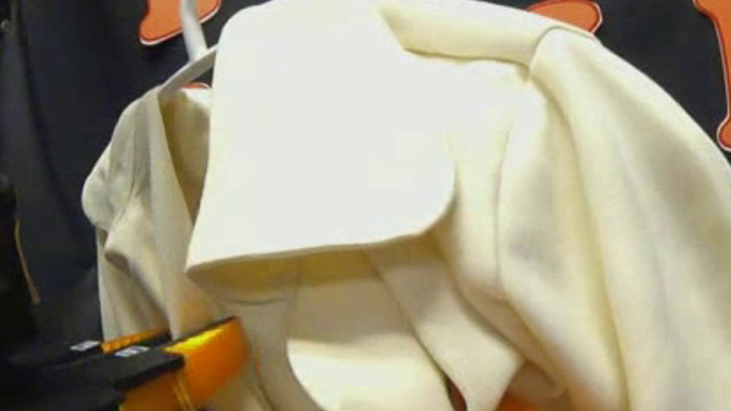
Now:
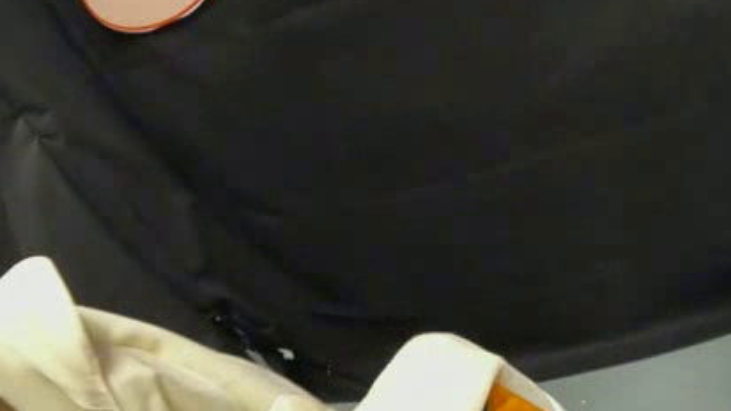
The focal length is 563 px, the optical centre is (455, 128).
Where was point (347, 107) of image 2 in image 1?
hidden
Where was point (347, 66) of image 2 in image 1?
hidden
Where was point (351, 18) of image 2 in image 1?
hidden
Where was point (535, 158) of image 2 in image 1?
out of view
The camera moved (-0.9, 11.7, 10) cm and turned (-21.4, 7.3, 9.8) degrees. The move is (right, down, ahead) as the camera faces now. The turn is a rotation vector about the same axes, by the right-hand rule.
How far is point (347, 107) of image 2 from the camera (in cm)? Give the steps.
In image 1: hidden, so can't triangulate
Depth ≈ 91.5 cm
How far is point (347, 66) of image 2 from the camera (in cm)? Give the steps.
In image 1: hidden, so can't triangulate
Depth ≈ 87.8 cm
